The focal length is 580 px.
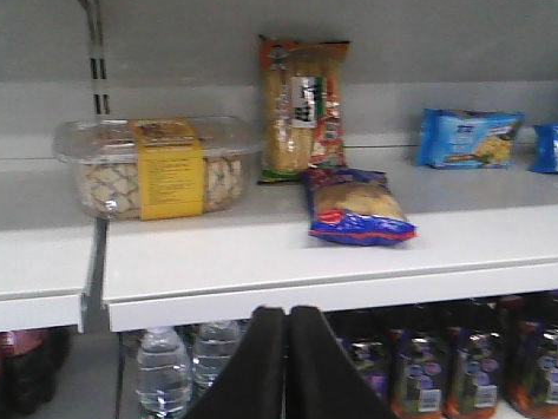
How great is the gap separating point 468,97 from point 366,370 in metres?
0.471

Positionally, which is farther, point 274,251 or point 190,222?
point 190,222

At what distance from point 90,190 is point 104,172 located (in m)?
0.031

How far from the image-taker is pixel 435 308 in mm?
807

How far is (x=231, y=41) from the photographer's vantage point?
82.3cm

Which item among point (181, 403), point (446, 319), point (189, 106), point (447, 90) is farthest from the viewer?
point (447, 90)

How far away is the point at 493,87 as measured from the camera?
935 mm

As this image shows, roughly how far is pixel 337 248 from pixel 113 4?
44.4cm

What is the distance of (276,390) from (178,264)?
0.520 m

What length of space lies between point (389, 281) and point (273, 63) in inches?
14.46

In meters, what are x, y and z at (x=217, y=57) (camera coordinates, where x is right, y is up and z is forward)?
(-0.087, 0.217, 0.828)

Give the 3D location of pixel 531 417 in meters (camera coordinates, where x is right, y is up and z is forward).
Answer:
(0.340, -0.280, 0.790)

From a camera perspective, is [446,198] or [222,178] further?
[446,198]

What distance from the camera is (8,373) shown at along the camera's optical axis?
0.766 m

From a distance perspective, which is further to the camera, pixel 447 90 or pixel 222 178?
pixel 447 90

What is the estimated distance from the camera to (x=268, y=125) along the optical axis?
32.12 inches

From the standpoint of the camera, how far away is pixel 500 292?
58.0 centimetres

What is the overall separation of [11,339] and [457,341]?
57.0cm

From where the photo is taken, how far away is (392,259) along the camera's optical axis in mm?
618

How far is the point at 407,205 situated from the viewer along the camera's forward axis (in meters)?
0.755

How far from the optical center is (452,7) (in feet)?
2.848

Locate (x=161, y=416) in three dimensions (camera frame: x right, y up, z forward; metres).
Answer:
(-0.135, -0.236, 0.674)

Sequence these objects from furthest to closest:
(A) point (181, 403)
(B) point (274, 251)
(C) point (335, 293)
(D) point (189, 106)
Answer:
(D) point (189, 106), (A) point (181, 403), (B) point (274, 251), (C) point (335, 293)
